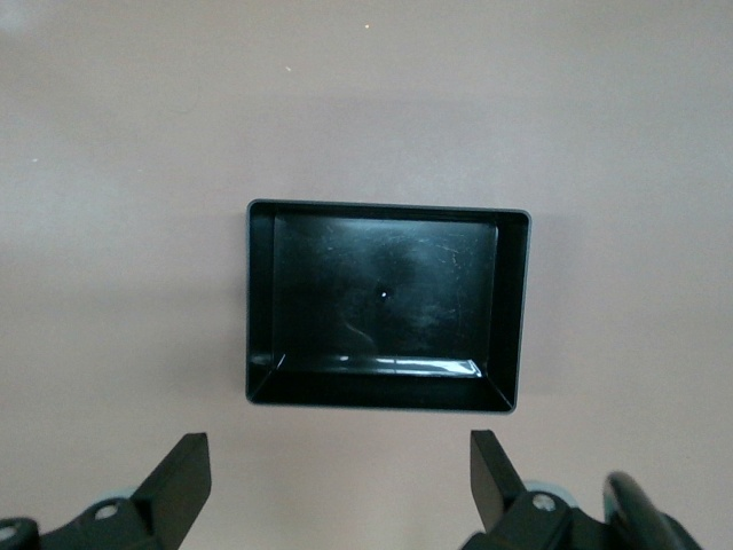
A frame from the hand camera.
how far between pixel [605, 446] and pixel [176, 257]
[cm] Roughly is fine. 67 centimeters.
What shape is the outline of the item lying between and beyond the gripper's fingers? Rectangle with rounded corners
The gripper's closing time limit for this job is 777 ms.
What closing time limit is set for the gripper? 777 ms
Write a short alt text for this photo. Empty black tray below a robot gripper
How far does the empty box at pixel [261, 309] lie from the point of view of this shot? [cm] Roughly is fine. 58 centimeters.
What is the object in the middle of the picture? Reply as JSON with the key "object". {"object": "black plastic tray"}
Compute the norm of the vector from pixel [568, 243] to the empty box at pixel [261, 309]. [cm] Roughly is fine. 42 centimeters.
